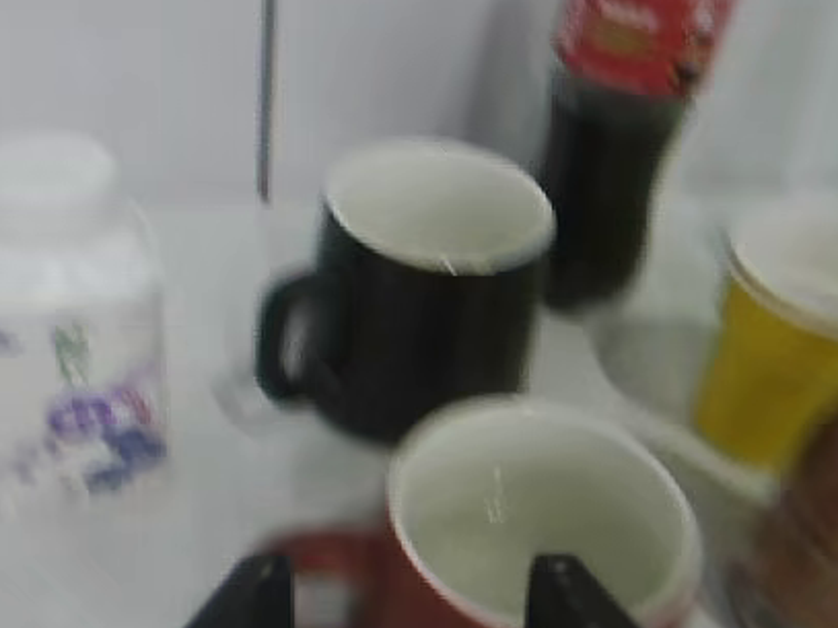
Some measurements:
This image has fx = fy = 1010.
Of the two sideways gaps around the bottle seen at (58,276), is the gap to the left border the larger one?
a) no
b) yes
a
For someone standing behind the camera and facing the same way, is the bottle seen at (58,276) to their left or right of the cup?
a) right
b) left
b
